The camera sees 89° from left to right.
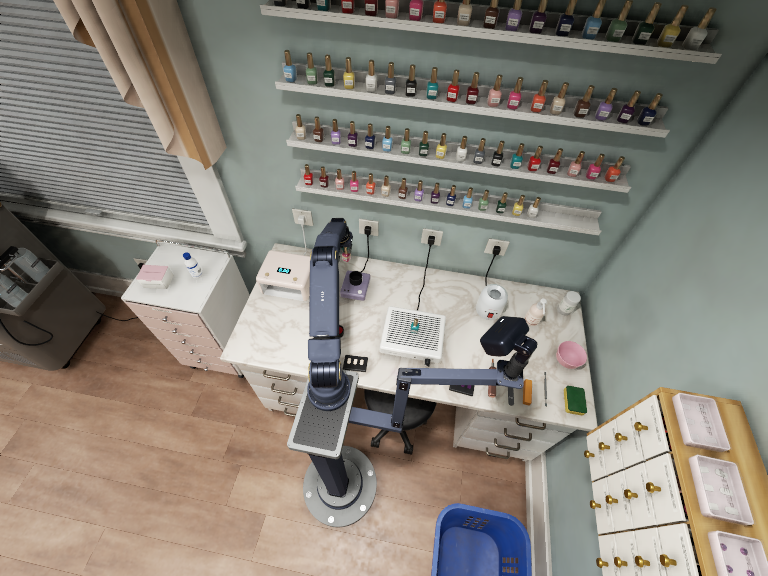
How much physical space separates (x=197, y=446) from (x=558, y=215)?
6.691 feet

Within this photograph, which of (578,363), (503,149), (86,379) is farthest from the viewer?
(86,379)

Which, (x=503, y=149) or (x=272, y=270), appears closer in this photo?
(x=503, y=149)

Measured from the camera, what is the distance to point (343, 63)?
113.6cm

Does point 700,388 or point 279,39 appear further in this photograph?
point 279,39

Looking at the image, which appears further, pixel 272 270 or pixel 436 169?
pixel 272 270

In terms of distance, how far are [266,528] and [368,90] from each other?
1.911 metres

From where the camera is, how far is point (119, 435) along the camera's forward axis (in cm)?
205.5

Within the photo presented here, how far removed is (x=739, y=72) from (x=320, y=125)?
115.2cm

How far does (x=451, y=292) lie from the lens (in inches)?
67.43

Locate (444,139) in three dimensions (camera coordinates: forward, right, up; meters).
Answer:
(1.211, 0.188, 0.463)

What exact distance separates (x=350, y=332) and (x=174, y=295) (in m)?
0.793

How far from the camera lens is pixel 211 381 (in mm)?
2243

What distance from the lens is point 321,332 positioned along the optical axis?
3.497ft

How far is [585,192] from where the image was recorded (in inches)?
52.39

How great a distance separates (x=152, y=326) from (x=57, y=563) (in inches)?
43.70

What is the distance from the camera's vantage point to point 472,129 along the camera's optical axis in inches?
48.23

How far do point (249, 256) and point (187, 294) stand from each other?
1.284 feet

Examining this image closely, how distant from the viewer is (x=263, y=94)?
1.261 m

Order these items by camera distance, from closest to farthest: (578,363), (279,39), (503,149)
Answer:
(279,39) → (503,149) → (578,363)

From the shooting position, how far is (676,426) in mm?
808

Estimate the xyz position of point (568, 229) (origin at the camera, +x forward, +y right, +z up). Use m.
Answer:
(1.364, 0.647, 0.205)

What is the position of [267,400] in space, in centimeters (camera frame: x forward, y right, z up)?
(194.5, -58.3, -56.3)
